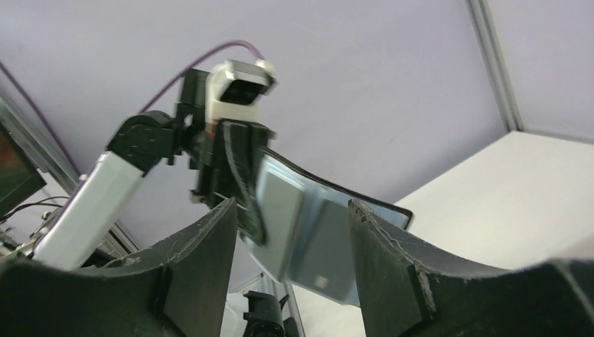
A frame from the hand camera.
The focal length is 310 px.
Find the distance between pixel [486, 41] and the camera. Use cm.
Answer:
74.2 cm
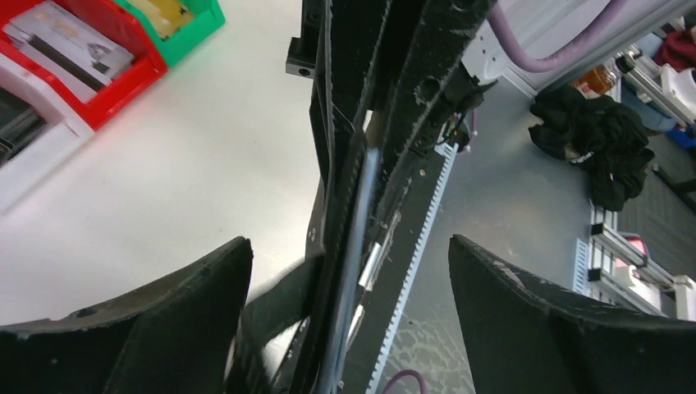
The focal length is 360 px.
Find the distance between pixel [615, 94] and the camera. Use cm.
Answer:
102.1 cm
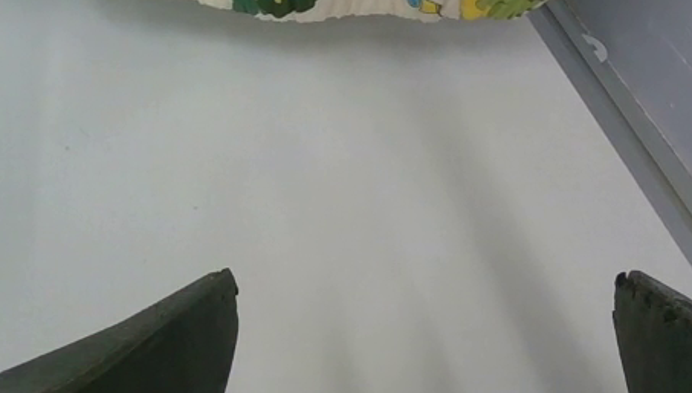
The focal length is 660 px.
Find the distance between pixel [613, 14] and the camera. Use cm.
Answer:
43.8 cm
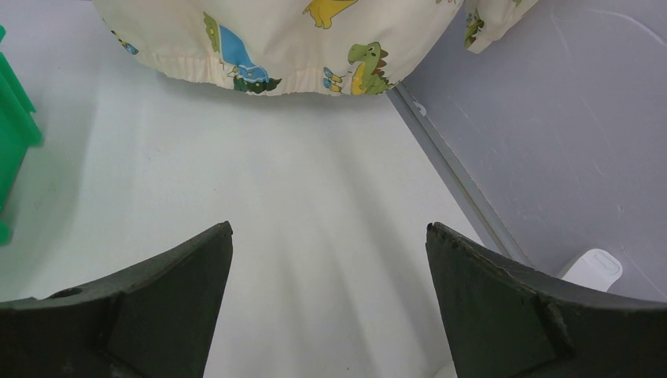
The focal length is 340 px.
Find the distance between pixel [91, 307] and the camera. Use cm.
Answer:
6.3 cm
